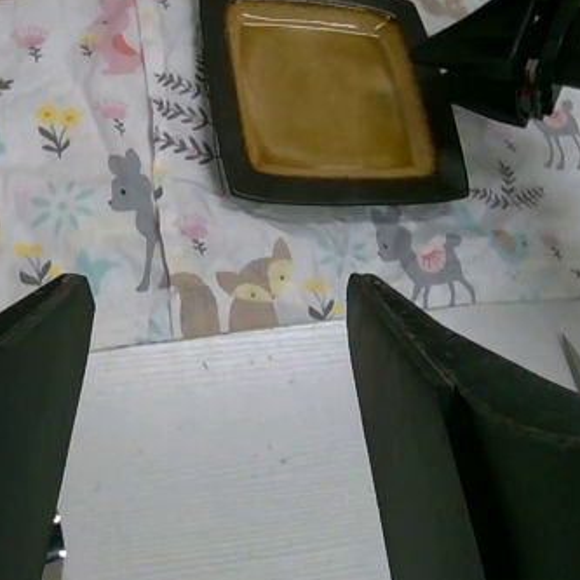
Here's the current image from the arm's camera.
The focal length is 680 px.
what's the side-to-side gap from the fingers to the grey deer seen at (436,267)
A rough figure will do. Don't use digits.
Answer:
right by six inches
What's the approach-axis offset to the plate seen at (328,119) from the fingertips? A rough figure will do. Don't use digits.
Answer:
twelve inches
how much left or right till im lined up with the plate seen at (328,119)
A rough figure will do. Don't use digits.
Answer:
right by three inches
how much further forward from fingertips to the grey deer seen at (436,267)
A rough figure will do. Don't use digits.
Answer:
eight inches
